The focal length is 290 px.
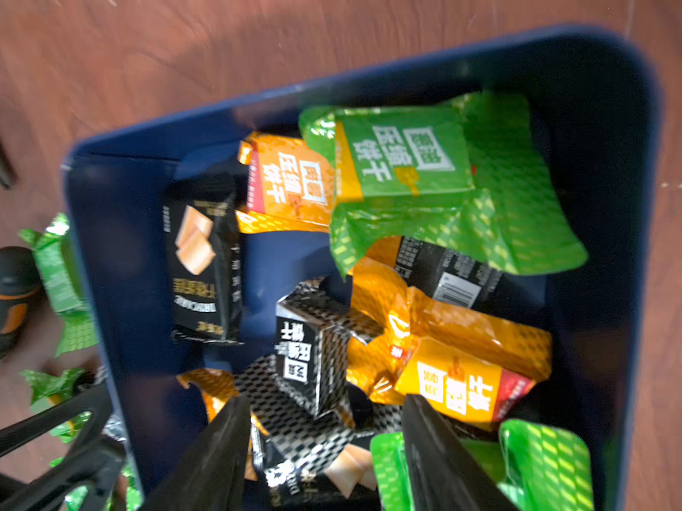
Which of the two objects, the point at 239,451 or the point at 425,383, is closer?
the point at 239,451

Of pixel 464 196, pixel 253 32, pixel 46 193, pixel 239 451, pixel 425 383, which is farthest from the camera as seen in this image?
pixel 46 193

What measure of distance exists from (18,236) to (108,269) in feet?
0.41

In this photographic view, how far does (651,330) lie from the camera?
0.16m

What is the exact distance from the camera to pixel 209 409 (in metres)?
0.17

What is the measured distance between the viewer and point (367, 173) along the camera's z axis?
111 mm

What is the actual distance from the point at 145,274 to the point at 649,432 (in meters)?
0.29

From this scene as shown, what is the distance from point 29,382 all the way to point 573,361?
350 mm

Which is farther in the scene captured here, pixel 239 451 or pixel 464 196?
pixel 464 196

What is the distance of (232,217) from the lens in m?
0.16

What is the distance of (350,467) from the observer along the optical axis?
0.16 metres

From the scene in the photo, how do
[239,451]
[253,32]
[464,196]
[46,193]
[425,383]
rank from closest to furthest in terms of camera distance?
[239,451], [464,196], [425,383], [253,32], [46,193]

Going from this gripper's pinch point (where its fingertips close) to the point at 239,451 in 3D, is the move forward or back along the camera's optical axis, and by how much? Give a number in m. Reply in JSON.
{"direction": "back", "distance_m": 0.021}

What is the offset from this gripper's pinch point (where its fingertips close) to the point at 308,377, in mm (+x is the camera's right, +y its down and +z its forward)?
(-13, 7, 48)

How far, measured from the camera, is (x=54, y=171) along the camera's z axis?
0.18 metres

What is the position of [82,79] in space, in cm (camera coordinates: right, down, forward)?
(-16.4, -10.4, 17.3)

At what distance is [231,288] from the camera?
16.4cm

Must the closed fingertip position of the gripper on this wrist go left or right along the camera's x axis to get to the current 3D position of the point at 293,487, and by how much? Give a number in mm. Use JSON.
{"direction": "left", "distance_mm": 23}

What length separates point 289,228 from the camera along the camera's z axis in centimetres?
15.3

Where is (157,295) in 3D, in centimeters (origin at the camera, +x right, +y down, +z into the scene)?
(-10.7, 2.2, 16.3)

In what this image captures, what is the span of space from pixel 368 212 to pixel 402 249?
1.50 inches

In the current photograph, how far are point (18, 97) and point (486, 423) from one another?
0.33m

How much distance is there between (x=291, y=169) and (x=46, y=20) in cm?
19.0

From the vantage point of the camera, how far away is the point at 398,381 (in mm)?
137

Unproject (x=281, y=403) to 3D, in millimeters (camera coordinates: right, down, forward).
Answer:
(-32, 73, 152)

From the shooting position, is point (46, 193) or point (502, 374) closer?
point (502, 374)

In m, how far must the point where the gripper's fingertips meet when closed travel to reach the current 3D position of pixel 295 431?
0.06
